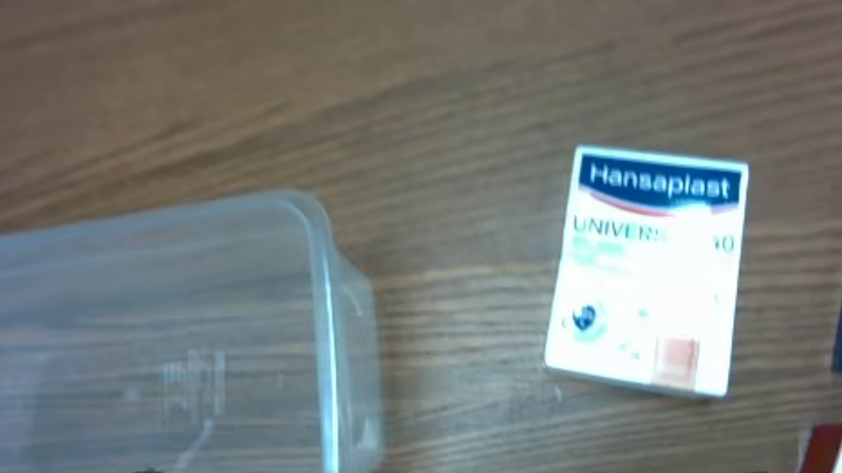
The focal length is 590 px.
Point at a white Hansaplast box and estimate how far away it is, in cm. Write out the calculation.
Location: (654, 213)
Edges: (634, 384), (660, 155)
Size in pixels = sqrt((660 - 634)**2 + (384 - 155)**2) = 230 px
Physical size ~ 10.9 cm
Distance from the camera = focal length * physical size / size in pixels = 590 * 10.9 / 230 = 28.0 cm
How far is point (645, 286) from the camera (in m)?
0.266
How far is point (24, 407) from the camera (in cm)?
35.1
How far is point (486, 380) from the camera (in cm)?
30.6
